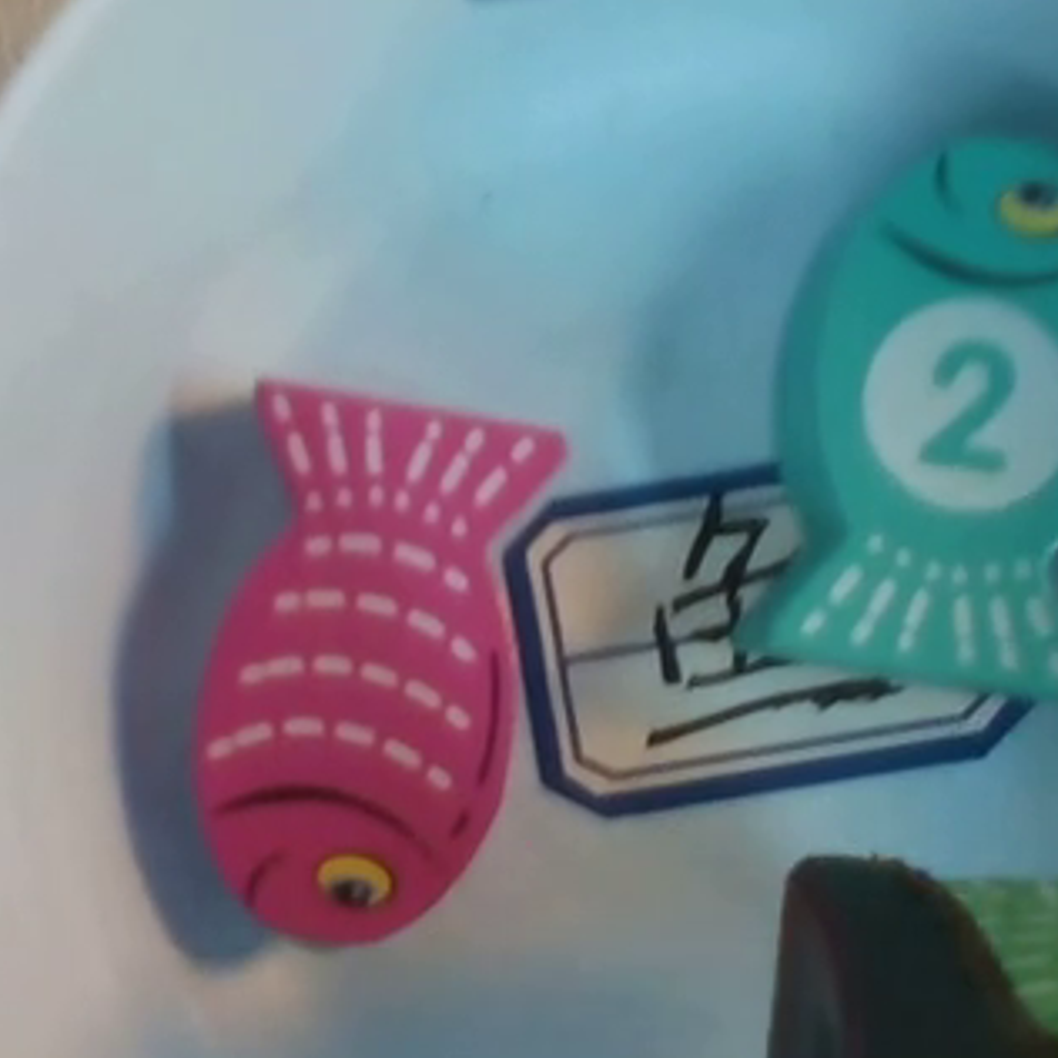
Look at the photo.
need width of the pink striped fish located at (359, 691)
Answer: About 2.1 centimetres.
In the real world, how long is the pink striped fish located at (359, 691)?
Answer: About 3.8 centimetres.
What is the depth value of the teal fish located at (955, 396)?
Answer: About 14.4 centimetres.
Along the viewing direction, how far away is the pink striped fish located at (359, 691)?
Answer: About 14.2 centimetres.
